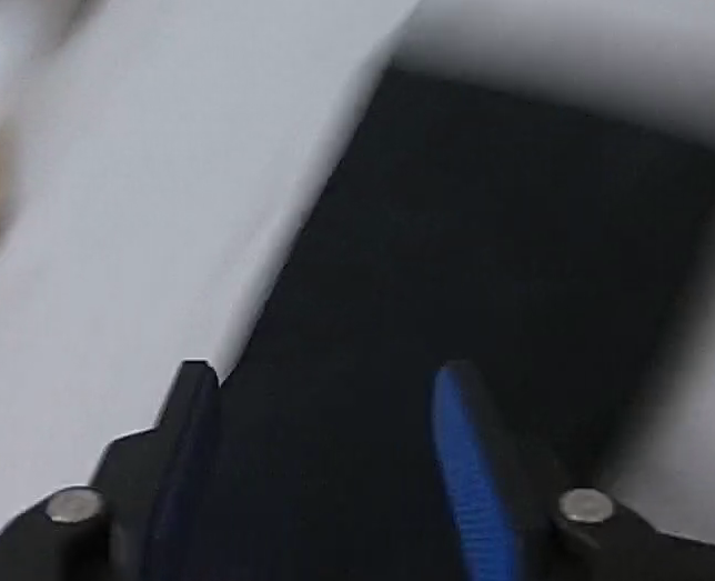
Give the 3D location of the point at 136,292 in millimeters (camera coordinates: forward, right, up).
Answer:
(444, -149, -4)

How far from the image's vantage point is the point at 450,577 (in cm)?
20.2

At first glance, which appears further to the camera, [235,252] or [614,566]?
[235,252]

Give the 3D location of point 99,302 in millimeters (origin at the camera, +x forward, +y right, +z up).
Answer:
(490, -194, -12)

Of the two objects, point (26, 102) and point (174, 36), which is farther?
point (26, 102)

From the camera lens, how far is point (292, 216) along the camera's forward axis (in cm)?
33.2

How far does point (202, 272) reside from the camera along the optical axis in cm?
38.1

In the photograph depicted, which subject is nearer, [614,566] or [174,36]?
[614,566]

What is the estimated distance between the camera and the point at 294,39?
1.255 feet

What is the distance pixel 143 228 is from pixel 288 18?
0.179 m

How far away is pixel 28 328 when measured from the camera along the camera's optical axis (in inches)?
24.41

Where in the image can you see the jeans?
[486, 272]

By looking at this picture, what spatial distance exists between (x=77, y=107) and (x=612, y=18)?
2.078 ft

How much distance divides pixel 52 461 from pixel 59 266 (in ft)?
0.634

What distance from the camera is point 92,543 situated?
0.241 ft

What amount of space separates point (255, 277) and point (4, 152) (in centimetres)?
84.0

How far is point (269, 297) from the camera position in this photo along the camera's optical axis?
12.58 inches

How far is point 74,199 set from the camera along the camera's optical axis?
60.7 cm
